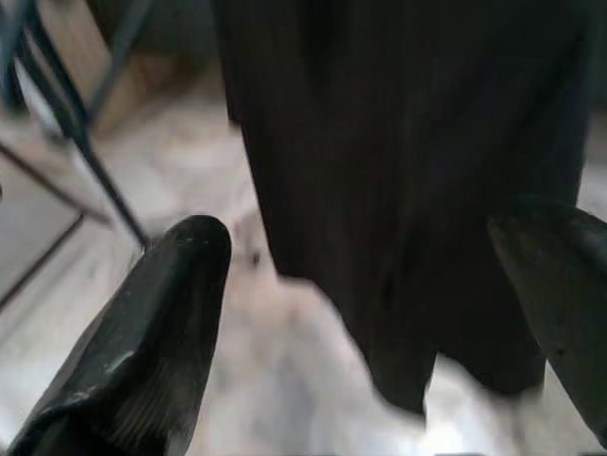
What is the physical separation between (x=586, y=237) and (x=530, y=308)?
0.071 ft

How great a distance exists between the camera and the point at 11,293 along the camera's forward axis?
2.643 feet

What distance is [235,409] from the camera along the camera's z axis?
0.739 m

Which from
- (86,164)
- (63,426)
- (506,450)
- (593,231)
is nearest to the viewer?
(63,426)

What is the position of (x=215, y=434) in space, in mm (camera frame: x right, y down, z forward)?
(-158, 373, 714)

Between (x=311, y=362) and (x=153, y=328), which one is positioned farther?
(x=311, y=362)

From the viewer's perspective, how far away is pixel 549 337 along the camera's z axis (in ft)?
0.267

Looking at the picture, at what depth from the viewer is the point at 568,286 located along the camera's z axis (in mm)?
73

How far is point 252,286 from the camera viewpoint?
2.878ft

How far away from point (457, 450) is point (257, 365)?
38.2 cm

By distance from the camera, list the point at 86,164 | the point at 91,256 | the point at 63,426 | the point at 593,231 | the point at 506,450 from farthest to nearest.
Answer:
1. the point at 91,256
2. the point at 506,450
3. the point at 86,164
4. the point at 593,231
5. the point at 63,426

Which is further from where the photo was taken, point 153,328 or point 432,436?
point 432,436

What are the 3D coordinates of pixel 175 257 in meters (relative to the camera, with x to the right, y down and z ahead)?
(-0.024, 0.005, 0.073)

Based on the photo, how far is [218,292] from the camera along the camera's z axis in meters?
0.087

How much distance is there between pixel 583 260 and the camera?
7.0cm

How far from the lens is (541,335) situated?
84 mm

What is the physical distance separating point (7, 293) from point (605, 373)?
985 millimetres

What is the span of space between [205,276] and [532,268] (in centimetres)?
6.8

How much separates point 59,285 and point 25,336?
0.121m

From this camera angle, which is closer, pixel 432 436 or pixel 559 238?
pixel 559 238

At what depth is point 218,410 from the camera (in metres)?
0.740

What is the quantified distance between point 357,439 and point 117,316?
2.364 feet

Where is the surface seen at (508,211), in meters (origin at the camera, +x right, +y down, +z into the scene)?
(0.050, -0.004, 0.095)
